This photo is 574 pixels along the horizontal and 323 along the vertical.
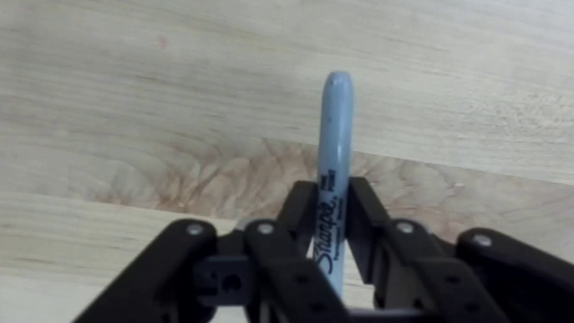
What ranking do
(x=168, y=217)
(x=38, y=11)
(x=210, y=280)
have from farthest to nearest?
(x=168, y=217)
(x=38, y=11)
(x=210, y=280)

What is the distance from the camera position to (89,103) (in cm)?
19.9

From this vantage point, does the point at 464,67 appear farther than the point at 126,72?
Yes

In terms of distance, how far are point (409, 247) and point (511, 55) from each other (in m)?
0.149

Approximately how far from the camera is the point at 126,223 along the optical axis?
21.4 centimetres

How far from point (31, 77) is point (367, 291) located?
0.530 ft

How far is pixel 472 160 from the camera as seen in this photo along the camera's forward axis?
23.8 cm

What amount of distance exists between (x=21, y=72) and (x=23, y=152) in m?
0.036

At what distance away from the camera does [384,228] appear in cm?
13.2

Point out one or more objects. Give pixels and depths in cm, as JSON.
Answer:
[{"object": "marker", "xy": [336, 117], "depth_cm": 16.2}]

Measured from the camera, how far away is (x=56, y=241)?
21.0 centimetres

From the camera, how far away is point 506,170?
0.796ft

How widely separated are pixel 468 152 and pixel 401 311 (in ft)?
0.507

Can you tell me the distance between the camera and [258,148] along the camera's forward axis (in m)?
0.217

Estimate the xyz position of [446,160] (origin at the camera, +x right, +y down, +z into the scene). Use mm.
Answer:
(77, 0, 236)

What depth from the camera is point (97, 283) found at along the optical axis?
0.218m

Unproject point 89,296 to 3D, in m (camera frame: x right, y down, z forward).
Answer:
(-0.097, 0.066, 0.219)

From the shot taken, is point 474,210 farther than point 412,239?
Yes
